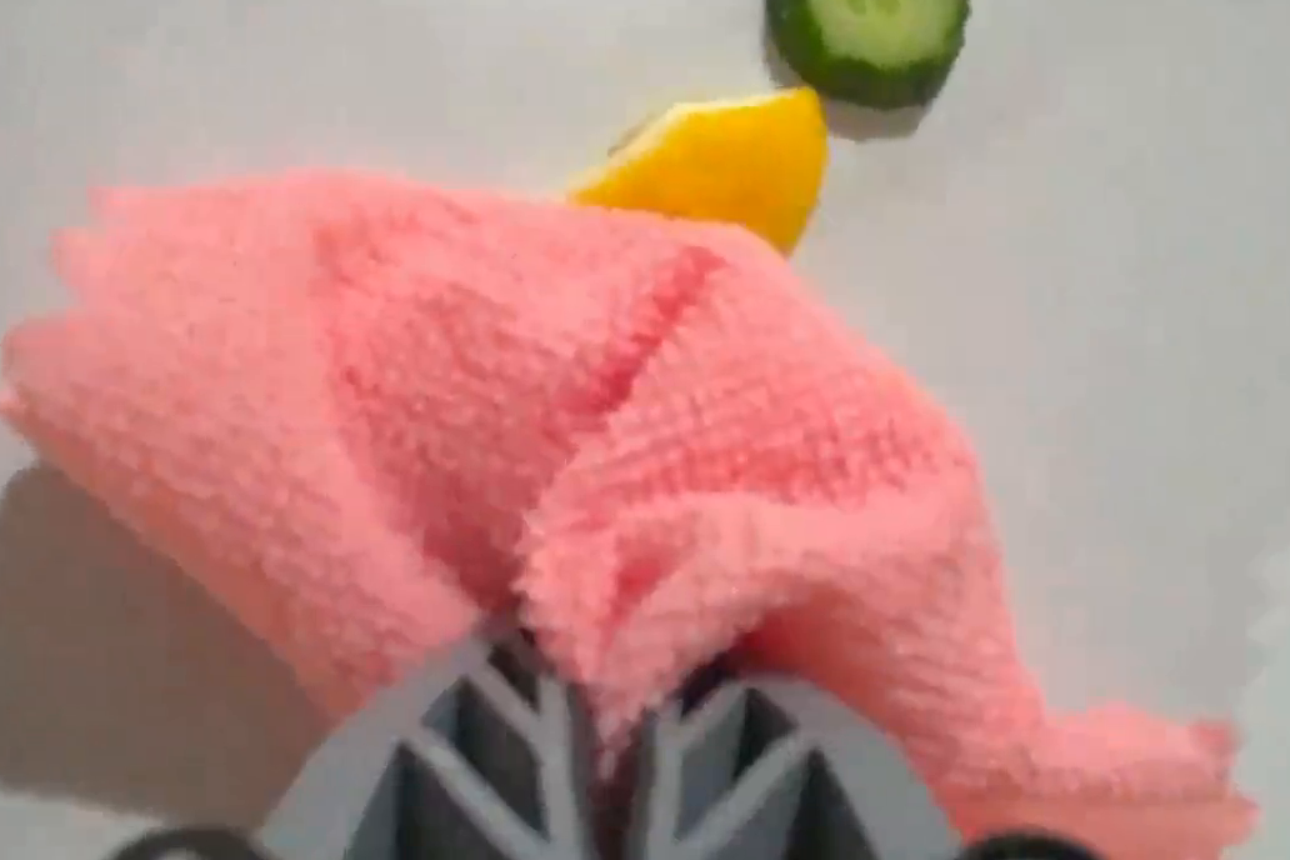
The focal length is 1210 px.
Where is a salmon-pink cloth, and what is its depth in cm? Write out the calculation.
Location: (396, 414)
Edges: (595, 714), (718, 227)
Size in the image = √((718 - 595)² + (714 - 227)²) = 502 px
Physical size ≈ 4.7 cm
Depth = focal length × physical size / size in the image = 1210 × 4.7 / 502 = 11.3 cm
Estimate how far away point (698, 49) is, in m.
0.14
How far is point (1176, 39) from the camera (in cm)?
18.0
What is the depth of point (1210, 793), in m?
0.13
